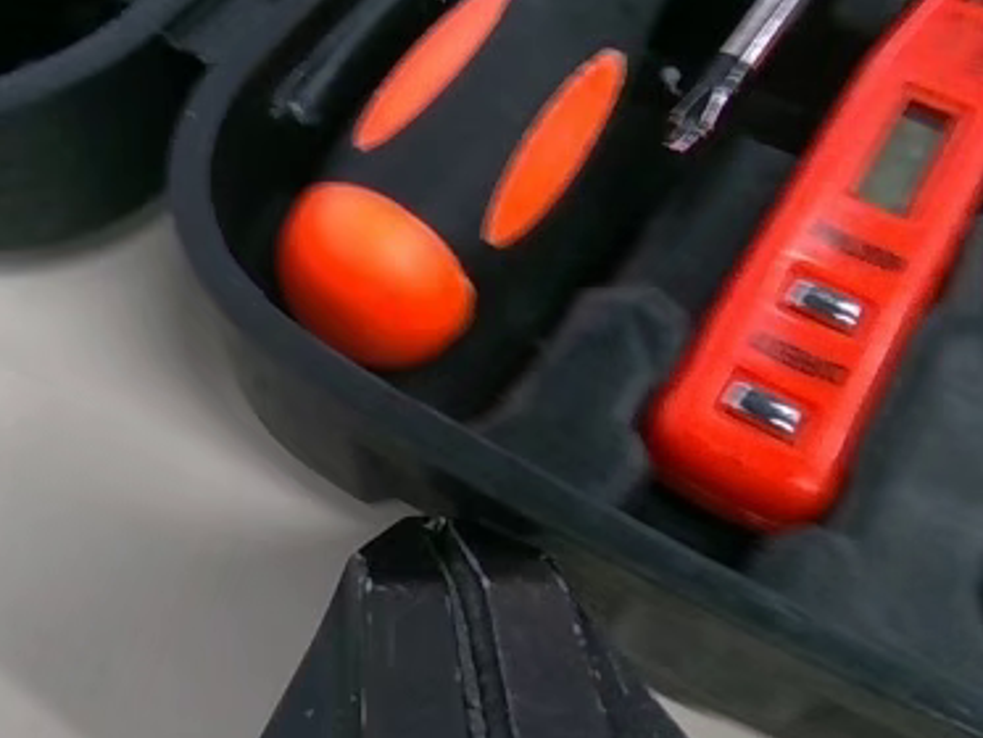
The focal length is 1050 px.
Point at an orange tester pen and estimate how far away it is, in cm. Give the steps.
Pixel: (855, 235)
Edges: (810, 148), (969, 226)
Size in pixels = √((969 − 810)² + (226 − 148)²) = 177 px
Real size ≈ 1.7 cm
Depth = focal length × real size / size in pixels = 1050 × 1.7 / 177 = 10.1 cm
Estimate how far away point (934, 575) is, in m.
0.09
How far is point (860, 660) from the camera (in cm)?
8.1
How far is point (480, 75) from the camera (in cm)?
10.6
